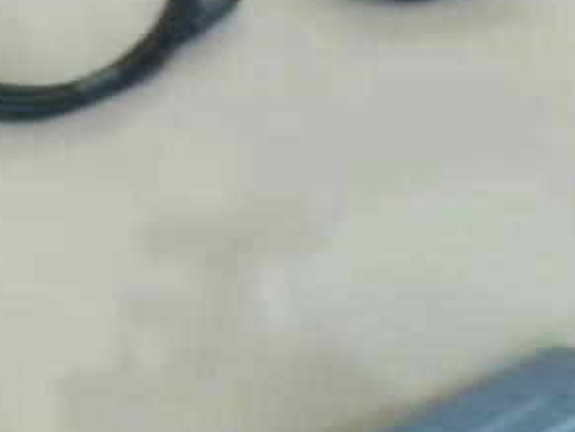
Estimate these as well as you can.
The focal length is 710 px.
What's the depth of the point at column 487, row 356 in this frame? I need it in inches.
About 14.6 in.

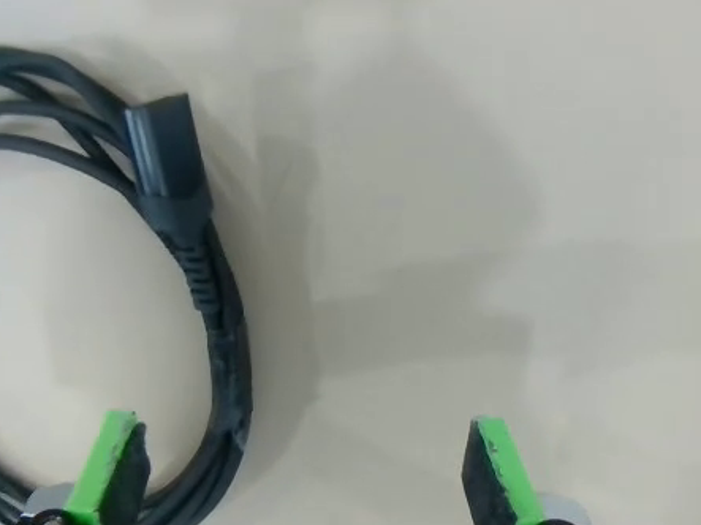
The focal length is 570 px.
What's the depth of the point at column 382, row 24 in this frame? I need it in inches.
About 5.9 in.

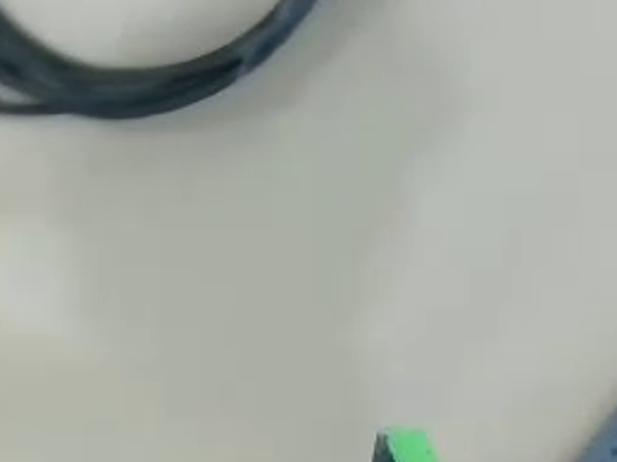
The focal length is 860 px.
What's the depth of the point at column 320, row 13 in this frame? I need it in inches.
About 11.7 in.

